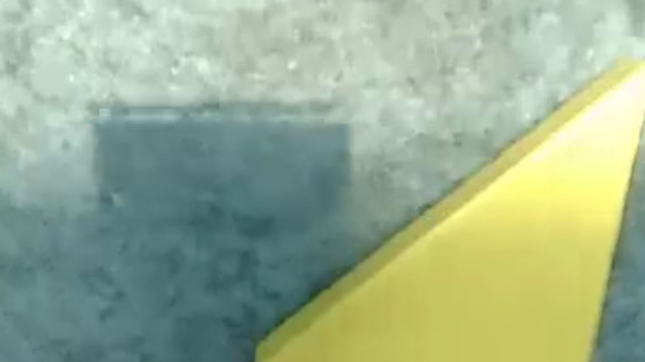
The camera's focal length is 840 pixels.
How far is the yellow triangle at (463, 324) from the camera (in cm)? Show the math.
Actual size ~ 4.0 cm
Edge pixels: (323, 294), (589, 352)
Apparent size = sqrt((589 - 323)**2 + (352 - 294)**2) = 272 px
Distance = focal length * actual size / apparent size = 840 * 4.0 / 272 = 12.4 cm
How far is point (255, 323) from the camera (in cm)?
13.1
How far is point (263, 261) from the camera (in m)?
0.128
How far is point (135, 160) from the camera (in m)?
0.124
